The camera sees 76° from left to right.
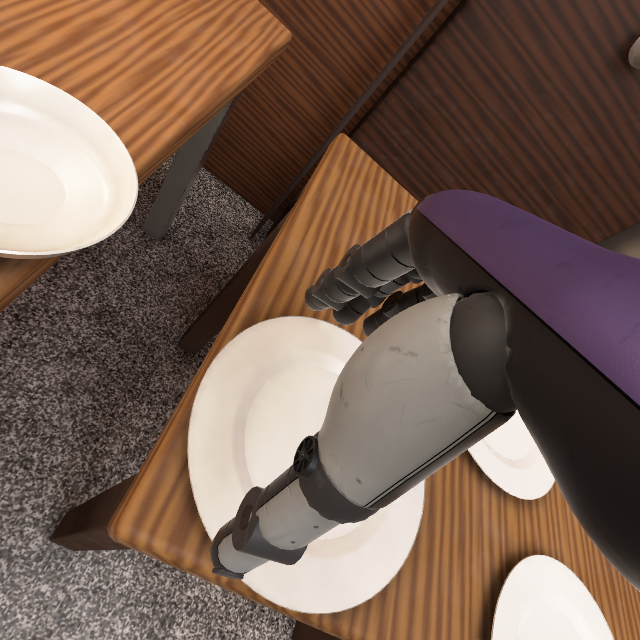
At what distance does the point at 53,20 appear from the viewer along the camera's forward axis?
1.624 feet

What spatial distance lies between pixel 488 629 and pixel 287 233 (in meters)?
0.48

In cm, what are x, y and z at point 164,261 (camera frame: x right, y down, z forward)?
(-48.3, -18.2, 127.2)

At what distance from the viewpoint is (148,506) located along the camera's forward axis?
290mm

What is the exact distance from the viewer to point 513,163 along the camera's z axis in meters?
1.09

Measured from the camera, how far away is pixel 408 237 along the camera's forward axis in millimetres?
197

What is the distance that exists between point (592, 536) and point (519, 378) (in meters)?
0.04

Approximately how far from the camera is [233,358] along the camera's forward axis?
362mm

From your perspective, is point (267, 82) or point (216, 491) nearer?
point (216, 491)

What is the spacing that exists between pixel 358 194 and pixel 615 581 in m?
0.67

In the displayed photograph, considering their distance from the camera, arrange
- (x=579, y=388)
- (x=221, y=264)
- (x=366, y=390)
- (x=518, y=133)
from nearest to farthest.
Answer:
(x=579, y=388) < (x=366, y=390) < (x=518, y=133) < (x=221, y=264)

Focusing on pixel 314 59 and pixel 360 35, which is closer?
pixel 360 35

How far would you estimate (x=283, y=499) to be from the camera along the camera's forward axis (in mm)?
178

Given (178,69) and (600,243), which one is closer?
(178,69)

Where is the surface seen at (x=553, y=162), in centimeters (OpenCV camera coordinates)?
(60.3, -40.6, 105.6)

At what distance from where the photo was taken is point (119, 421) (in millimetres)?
1014

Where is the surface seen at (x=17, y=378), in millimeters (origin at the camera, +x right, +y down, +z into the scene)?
(-687, 133, 930)

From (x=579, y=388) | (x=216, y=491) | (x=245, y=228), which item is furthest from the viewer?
(x=245, y=228)

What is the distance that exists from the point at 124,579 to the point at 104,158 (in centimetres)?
89.3

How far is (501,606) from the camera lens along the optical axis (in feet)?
1.39

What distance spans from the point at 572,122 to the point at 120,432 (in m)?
1.33

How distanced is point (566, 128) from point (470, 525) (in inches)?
38.31

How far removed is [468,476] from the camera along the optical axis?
0.50 metres
